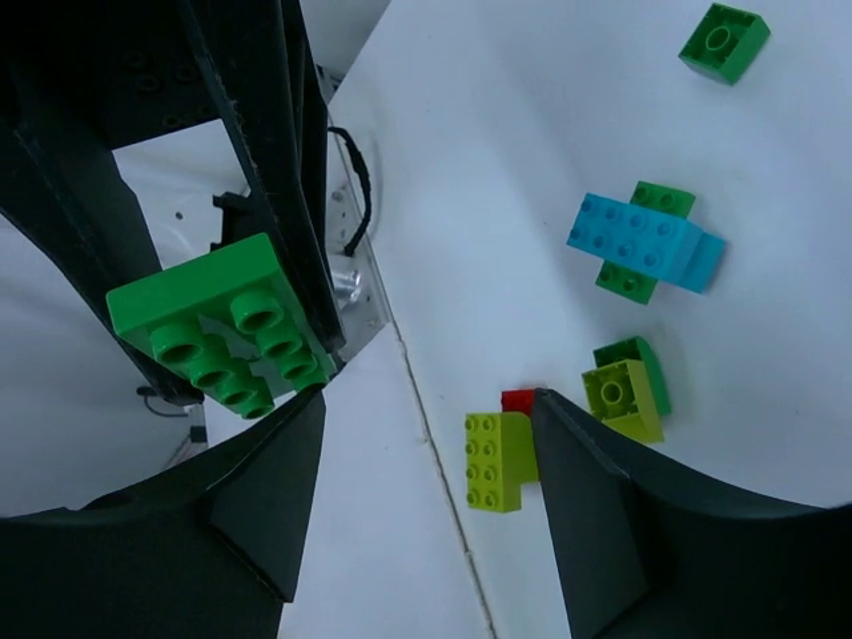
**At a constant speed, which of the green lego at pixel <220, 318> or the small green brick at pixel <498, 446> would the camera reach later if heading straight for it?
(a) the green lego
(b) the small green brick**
(b)

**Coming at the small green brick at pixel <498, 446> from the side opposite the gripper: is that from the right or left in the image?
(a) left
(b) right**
(b)

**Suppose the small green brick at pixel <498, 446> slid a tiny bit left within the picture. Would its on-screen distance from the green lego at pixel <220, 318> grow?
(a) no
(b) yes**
(a)

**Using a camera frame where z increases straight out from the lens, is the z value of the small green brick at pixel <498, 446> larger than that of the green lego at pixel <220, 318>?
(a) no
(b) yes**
(b)

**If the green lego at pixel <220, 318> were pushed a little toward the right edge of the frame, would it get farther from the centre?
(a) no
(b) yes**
(a)

